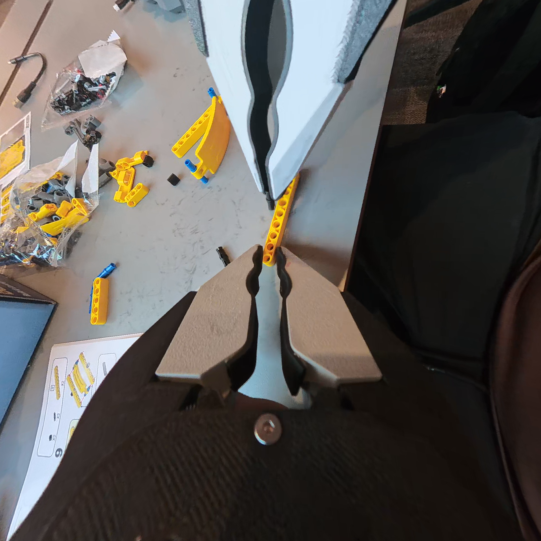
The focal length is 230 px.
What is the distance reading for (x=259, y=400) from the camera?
0.14 metres

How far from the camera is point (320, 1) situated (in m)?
0.07

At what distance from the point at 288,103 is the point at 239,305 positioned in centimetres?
8.3

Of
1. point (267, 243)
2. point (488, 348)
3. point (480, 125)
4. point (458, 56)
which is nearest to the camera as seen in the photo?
point (267, 243)

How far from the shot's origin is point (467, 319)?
0.19 meters

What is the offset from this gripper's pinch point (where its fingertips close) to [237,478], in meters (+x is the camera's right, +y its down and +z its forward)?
(-0.006, 0.054, -0.109)

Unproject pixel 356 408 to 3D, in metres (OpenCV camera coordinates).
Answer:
(0.022, 0.035, 0.057)

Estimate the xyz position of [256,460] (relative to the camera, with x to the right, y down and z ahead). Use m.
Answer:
(-0.003, 0.038, 0.045)

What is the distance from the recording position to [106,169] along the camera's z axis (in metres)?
0.23

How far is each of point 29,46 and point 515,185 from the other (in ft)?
2.37

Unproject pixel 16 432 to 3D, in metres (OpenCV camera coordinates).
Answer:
(-0.215, 0.137, 0.192)

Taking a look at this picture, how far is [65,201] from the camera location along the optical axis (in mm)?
226

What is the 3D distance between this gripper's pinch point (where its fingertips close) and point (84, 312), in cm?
18.0

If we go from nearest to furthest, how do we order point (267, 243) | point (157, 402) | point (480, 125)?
point (157, 402)
point (267, 243)
point (480, 125)

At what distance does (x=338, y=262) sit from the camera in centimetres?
14.1

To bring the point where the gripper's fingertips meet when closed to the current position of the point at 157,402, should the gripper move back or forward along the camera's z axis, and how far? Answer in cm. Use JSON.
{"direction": "back", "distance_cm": 9.4}

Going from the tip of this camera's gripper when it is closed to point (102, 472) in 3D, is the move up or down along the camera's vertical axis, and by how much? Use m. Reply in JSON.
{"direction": "down", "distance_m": 0.054}

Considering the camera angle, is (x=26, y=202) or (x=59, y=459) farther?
(x=26, y=202)

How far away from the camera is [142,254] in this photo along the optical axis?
0.641ft

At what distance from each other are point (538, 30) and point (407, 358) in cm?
70.4

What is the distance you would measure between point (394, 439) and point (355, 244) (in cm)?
11.3

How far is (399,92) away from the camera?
34.09 inches

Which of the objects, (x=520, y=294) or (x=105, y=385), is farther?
(x=520, y=294)

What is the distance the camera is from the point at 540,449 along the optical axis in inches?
5.24

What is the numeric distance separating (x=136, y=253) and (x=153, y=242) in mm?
19

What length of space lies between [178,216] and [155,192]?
0.134 feet

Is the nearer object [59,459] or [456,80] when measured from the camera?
[59,459]
